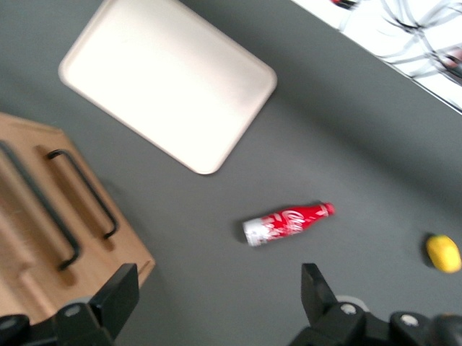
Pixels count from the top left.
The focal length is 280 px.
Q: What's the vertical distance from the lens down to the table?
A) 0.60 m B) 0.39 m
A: A
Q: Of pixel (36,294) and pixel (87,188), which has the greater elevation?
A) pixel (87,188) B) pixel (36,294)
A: B
